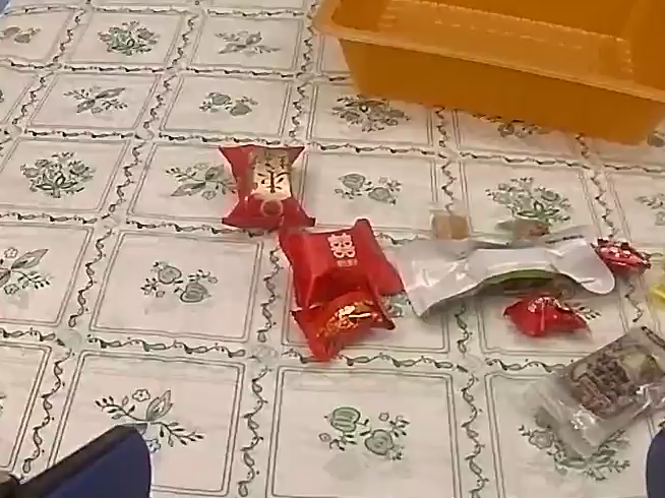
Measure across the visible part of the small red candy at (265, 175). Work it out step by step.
Physical size ≈ 4.9 cm
Edge pixels: (264, 145), (269, 228)
Size in pixels = √((269 − 264)² + (228 − 145)²) = 83 px
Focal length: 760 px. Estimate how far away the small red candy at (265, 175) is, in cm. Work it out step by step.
Distance = focal length × physical size ÷ size in pixels = 760 × 4.9 ÷ 83 = 44.9 cm
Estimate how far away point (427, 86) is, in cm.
51.7
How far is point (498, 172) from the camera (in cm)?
49.3
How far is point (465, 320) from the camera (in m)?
0.398
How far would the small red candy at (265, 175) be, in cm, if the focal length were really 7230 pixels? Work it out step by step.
Distance = focal length × physical size ÷ size in pixels = 7230 × 4.9 ÷ 83 = 426.8 cm
